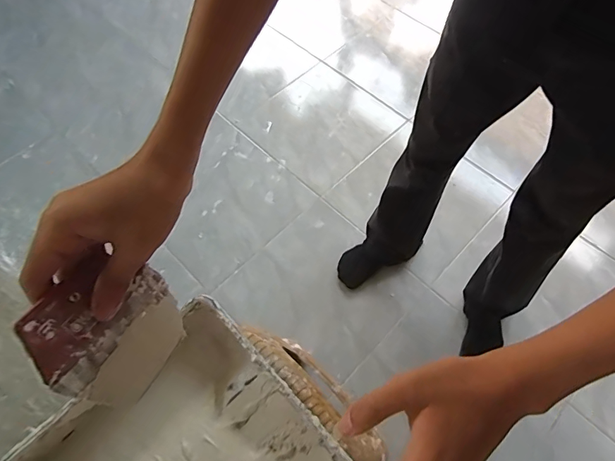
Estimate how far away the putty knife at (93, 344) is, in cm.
29.6
